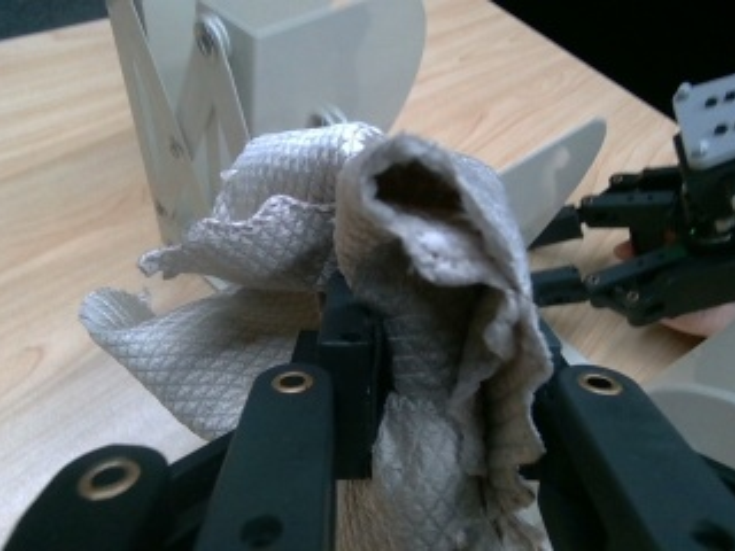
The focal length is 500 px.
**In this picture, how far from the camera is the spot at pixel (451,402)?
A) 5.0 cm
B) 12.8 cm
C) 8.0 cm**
C) 8.0 cm

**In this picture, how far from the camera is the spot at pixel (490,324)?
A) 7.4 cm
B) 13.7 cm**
A) 7.4 cm

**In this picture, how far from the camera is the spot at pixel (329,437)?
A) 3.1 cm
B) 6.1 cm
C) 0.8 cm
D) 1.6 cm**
B) 6.1 cm

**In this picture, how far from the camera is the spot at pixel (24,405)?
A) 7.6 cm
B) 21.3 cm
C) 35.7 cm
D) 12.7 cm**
B) 21.3 cm

